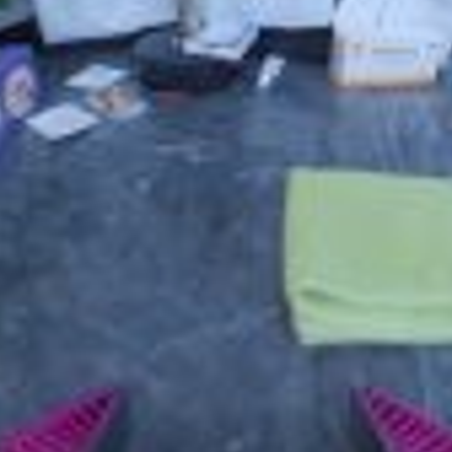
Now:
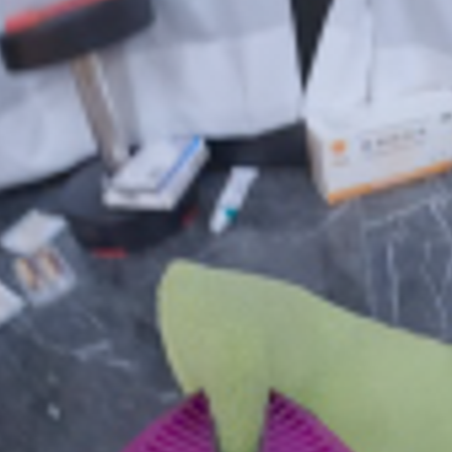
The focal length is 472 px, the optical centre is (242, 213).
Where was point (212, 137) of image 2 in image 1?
[263, 25]
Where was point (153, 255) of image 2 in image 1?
[210, 98]
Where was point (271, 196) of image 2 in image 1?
[298, 76]
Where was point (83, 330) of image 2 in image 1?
[160, 138]
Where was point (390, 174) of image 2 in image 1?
[387, 77]
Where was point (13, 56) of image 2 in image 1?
out of view
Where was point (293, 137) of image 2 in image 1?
[321, 37]
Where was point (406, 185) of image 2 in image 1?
[397, 87]
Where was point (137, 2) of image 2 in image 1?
out of view
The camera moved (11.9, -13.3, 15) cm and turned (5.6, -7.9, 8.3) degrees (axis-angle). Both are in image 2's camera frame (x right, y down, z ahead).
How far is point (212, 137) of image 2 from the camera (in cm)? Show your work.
Same point in image 1: (263, 25)
Lens distortion: too large to triangulate
Estimated depth ≈ 53.9 cm
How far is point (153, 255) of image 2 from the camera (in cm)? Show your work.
Same point in image 1: (210, 98)
Lens distortion: small
Without the rotation = (210, 98) rotated by (-5.6, 7.9, -8.3) degrees = (262, 147)
Parallax in x = 262 − 153 = 109 px
Pixels from centre = 262 − 242 = 20 px
Depth = (focal length × move right − pixels from centre × move ahead) / parallax = (472 × 11.9 − 20 × 15) / 109 = (5616.8 − 300) / 109 = 5316.8 / 109 = 48.8 cm
